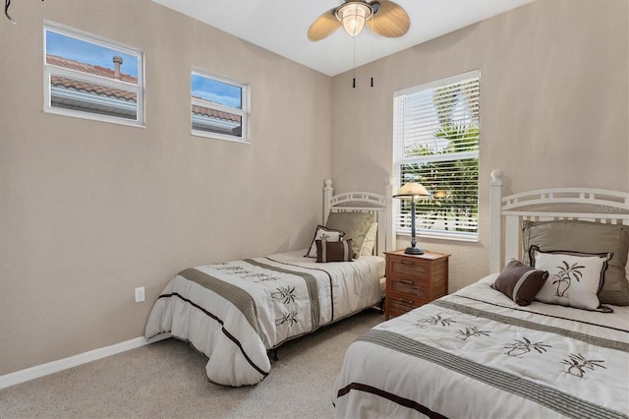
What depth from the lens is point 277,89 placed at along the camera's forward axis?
385cm

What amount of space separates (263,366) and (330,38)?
3.10 meters

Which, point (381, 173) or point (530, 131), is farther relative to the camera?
point (381, 173)

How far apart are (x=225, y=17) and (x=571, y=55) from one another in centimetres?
292

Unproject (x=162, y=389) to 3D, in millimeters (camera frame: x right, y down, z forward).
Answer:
(-987, 1166, 2166)

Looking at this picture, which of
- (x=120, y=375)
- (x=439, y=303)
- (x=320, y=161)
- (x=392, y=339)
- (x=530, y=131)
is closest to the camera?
(x=392, y=339)

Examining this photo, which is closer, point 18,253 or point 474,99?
point 18,253

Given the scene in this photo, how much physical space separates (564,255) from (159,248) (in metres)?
3.06

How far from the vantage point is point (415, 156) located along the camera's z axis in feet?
12.0

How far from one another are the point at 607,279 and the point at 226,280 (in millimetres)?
2507

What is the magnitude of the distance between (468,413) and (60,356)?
2.73m

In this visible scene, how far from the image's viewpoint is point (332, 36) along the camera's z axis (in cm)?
339

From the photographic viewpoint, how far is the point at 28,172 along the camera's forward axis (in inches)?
90.5

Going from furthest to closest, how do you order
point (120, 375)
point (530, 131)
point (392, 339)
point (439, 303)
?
point (530, 131) > point (120, 375) > point (439, 303) > point (392, 339)

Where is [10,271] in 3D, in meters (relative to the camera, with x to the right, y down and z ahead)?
(-2.05, 0.42, 2.25)

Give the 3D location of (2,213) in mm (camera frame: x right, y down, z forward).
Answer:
(-2070, 29, 2211)

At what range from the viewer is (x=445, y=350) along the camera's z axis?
55.1 inches

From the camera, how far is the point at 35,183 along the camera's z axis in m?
2.33

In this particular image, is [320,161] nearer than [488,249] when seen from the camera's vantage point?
No

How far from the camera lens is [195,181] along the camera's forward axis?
3.15 meters

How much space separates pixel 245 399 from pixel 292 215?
228 centimetres

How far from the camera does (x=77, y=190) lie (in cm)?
249

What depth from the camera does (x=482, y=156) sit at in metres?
3.10
